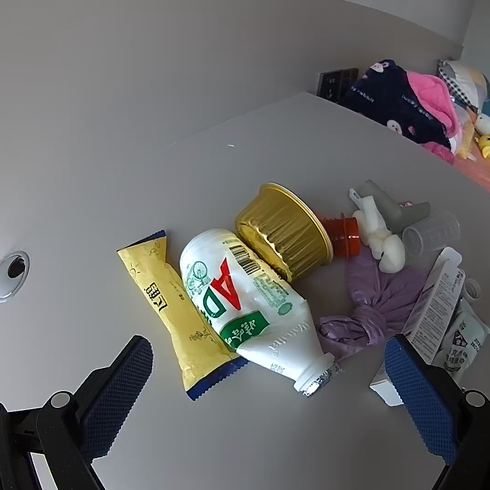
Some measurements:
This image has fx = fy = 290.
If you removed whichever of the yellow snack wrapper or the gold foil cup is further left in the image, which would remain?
The gold foil cup

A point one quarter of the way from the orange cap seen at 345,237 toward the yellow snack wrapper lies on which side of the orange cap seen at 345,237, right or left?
Left

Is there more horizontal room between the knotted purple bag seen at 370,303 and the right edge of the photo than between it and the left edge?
No

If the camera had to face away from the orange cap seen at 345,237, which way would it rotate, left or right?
Left

